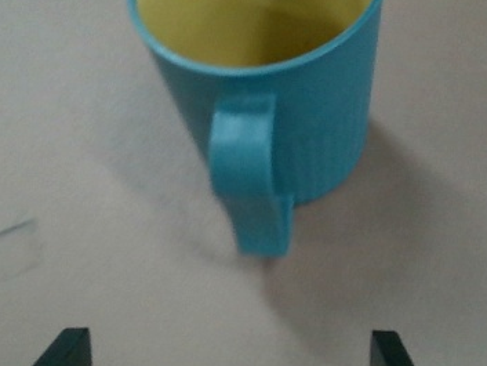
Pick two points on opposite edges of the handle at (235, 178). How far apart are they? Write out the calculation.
Real size ≈ 1.7 cm
Endpoints: (213, 183), (273, 172)
Size in pixels = sqrt((273 - 213)^2 + (183 - 172)^2) = 61 px
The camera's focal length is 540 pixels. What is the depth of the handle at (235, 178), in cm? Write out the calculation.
Depth = focal length * real size / size in pixels = 540 * 1.7 / 61 = 15.0 cm
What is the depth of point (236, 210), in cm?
17.1
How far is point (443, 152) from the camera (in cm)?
23.5
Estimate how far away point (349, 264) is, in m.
0.21
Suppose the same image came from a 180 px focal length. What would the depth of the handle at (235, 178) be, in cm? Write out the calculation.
Depth = focal length * real size / size in pixels = 180 * 1.7 / 61 = 5.0 cm
